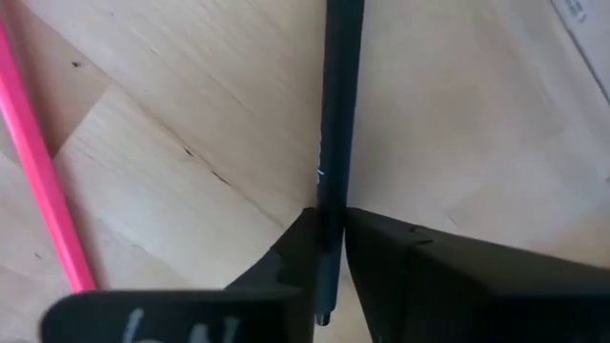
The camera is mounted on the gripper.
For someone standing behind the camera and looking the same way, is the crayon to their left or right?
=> left
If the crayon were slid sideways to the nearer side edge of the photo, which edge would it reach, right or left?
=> left
